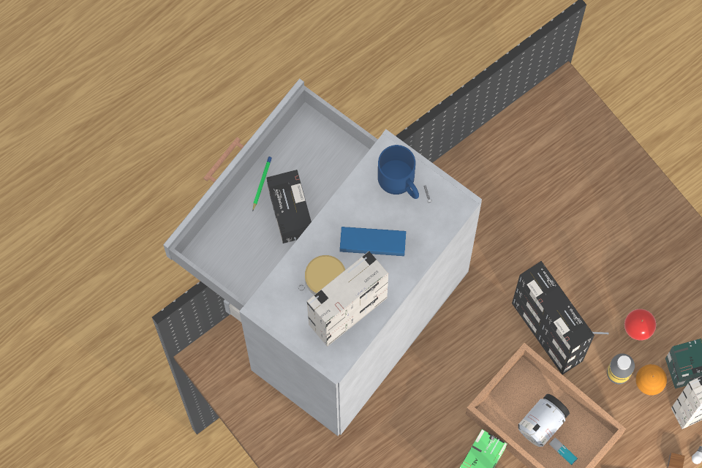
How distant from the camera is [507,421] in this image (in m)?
5.272

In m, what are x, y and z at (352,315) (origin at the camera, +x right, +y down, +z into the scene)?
(0.002, 0.164, 4.645)

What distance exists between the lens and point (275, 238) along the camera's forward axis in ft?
16.095

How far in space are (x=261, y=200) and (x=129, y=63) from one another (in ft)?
5.555

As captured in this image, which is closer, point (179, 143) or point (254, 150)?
point (254, 150)

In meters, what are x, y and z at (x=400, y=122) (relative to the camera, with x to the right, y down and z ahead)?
(0.138, -0.312, 6.465)

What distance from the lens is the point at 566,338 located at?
5.051 metres

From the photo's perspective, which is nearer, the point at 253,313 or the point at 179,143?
the point at 253,313

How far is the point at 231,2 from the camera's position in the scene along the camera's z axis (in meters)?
6.560

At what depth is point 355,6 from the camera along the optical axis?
21.511 ft

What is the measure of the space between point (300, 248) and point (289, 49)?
1.824 meters

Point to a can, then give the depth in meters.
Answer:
(322,272), 4.735 meters

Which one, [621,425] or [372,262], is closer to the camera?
[372,262]

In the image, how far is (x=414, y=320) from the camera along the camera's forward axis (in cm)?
509.5

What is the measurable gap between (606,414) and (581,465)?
13.7 centimetres

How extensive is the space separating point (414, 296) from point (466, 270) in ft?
1.644

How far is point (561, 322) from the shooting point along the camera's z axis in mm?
5060

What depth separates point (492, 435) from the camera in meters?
5.192
